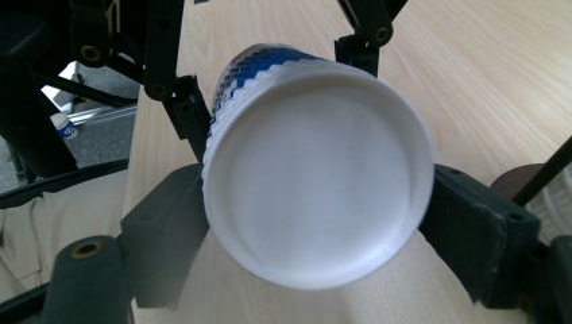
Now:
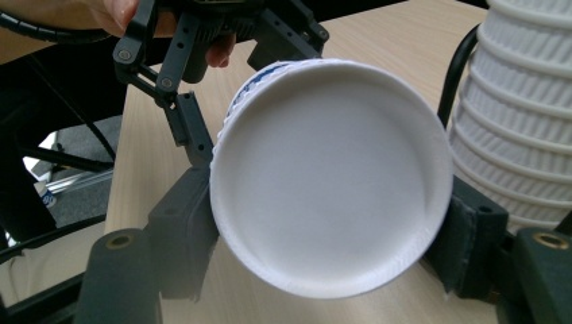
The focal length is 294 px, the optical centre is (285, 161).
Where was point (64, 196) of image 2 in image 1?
[85, 128]
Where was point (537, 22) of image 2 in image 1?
out of view
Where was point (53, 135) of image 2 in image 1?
[73, 65]
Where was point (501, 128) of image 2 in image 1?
out of view
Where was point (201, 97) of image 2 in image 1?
[234, 41]
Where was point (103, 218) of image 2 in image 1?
[122, 165]
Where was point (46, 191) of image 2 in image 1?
[68, 122]
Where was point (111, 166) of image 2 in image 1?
[131, 103]
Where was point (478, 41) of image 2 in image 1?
out of view
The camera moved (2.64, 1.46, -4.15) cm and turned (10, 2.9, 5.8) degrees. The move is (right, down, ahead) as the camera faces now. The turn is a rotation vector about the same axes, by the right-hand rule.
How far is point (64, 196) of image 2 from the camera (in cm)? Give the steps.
Match in image 1: (85, 128)
Lens distortion: small
Without the rotation = (85, 128) rotated by (-10, -2.9, -5.8) degrees = (62, 201)
Disparity in y = 201 - 196 = 5 px, too small to triangulate
Depth ≈ 117.5 cm
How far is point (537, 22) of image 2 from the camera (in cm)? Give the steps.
Match in image 1: out of view, so can't triangulate
Depth ≈ 10.1 cm
